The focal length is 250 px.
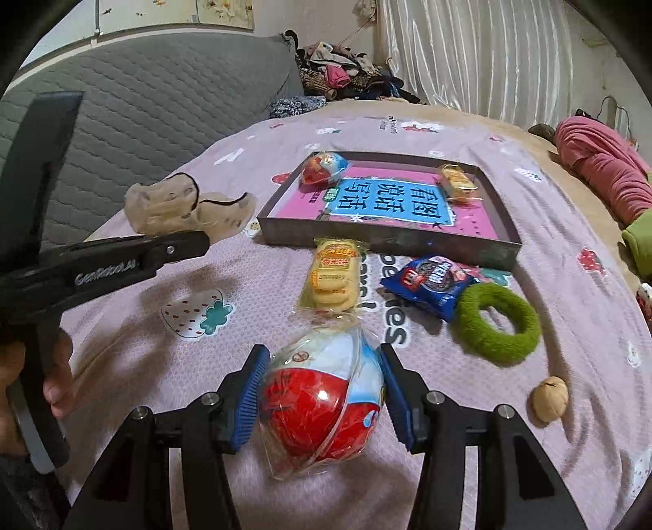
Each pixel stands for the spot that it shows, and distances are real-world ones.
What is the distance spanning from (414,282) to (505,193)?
306 millimetres

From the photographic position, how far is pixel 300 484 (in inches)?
4.23

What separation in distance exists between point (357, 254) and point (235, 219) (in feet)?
0.375

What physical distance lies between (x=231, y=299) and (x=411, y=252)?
0.613 feet

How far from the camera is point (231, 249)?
281mm

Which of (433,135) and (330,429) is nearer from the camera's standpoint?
(330,429)

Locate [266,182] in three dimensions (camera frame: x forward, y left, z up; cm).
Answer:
(40.1, 10.0, 17.9)

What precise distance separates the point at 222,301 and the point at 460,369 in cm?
20.8

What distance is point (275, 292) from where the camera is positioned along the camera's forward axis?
0.750ft

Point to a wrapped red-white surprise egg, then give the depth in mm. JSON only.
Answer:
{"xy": [321, 403], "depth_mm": 74}

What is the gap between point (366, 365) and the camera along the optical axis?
90mm

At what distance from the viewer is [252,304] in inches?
8.62

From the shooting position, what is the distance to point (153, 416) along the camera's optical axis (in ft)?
0.204

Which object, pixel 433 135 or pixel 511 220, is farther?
pixel 433 135

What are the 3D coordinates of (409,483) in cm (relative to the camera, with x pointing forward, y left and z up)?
(10.1, -4.8, -11.1)

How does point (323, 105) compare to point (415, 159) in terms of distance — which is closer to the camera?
point (415, 159)

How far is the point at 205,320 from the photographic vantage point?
0.206 meters

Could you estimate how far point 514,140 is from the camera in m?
0.582
